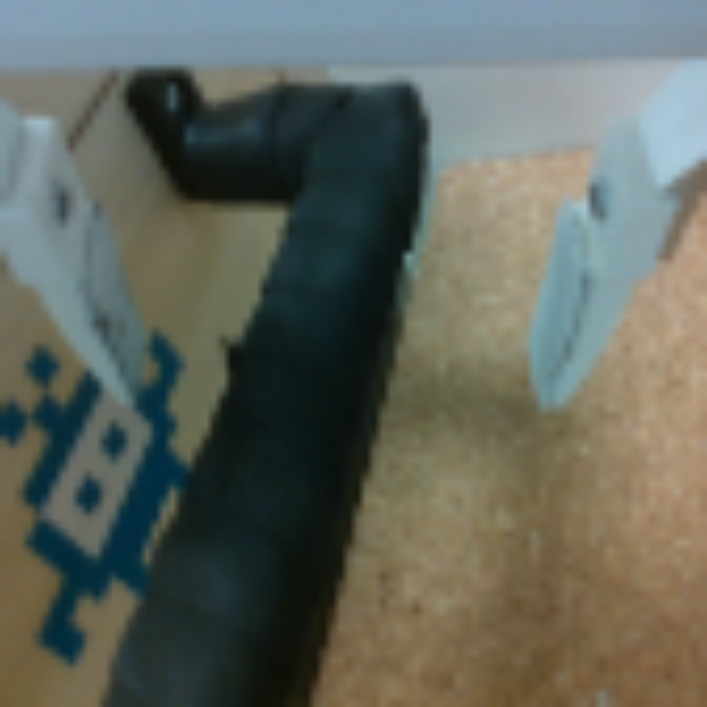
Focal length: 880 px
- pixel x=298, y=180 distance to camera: 24.3 centimetres.
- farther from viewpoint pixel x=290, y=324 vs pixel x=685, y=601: Pixel x=685, y=601.
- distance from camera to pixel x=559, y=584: 29.9 centimetres.
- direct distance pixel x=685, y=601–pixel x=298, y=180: 18.0 centimetres.
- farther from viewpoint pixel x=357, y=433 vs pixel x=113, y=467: Pixel x=113, y=467.
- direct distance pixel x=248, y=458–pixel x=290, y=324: 3.3 centimetres.
